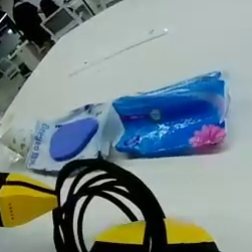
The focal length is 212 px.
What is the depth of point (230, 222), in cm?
15.3
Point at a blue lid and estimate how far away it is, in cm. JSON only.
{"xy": [68, 139], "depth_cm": 32.1}
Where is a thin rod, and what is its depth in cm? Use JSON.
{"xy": [119, 49], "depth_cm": 47.9}
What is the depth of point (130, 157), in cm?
25.1
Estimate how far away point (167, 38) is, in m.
0.397
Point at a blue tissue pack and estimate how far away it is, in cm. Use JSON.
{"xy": [174, 116], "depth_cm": 23.7}
